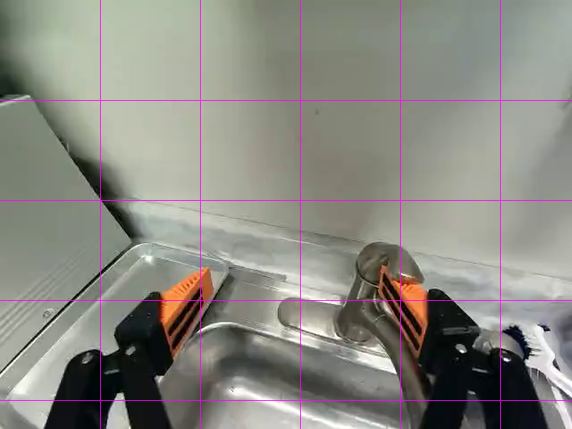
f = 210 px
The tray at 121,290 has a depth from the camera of 41.2 cm.
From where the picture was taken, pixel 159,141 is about 34.7 cm away.
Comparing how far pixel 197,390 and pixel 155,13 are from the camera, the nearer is pixel 155,13.
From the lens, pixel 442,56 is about 19.6 cm away.
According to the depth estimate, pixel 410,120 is 23.7 cm from the camera.
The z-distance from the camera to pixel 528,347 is 28.6 cm.
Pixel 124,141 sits 36.7 cm from the camera.
